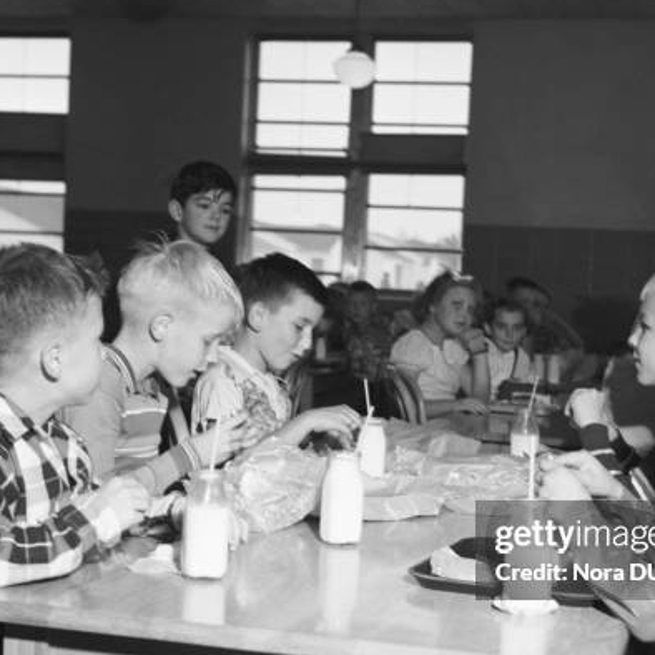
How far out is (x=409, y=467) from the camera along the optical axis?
2.75 m

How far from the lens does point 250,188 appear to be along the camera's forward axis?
35.6 feet

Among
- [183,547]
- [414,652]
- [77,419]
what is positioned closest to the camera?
[414,652]

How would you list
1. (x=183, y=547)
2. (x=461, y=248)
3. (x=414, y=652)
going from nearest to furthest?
(x=414, y=652) → (x=183, y=547) → (x=461, y=248)

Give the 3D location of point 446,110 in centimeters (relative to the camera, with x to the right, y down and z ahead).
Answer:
(93, -170, 1051)

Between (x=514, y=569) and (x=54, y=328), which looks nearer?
(x=514, y=569)

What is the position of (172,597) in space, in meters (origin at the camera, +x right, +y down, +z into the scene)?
(-0.18, 0.32, 1.56)

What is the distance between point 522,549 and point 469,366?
4543 millimetres

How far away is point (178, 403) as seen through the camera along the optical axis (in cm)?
300

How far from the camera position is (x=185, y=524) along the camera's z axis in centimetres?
168

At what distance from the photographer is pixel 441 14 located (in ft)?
33.1

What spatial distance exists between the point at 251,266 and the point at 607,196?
718 centimetres

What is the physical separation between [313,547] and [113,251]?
9106 mm

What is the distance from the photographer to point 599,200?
32.4ft

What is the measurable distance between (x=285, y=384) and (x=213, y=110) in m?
7.84

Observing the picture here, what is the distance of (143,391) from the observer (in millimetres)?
2693

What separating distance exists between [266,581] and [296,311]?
1.34 metres

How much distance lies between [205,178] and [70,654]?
2318mm

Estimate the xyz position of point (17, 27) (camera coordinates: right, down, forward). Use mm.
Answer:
(-2570, -2487, 11298)

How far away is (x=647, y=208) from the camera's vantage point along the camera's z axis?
9749mm

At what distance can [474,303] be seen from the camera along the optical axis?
5.92m

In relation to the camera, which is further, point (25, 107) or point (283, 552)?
point (25, 107)

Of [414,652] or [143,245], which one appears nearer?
[414,652]
